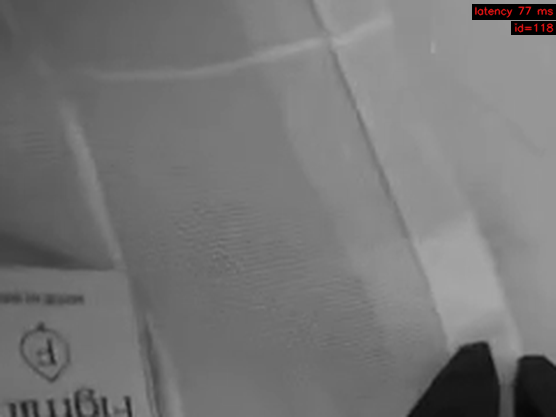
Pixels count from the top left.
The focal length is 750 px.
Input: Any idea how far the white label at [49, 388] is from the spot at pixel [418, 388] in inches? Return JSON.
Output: {"estimate_in": 2.0}
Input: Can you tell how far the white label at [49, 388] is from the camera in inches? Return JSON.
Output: {"estimate_in": 4.3}
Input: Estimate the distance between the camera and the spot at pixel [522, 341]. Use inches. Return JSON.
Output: {"estimate_in": 4.1}
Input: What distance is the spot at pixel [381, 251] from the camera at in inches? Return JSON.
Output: {"estimate_in": 4.3}
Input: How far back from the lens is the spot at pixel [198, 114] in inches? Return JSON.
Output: {"estimate_in": 4.5}
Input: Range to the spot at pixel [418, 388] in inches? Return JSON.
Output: {"estimate_in": 4.2}
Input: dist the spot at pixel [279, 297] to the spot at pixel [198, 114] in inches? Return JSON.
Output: {"estimate_in": 1.2}
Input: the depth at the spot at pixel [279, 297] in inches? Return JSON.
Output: {"estimate_in": 4.3}
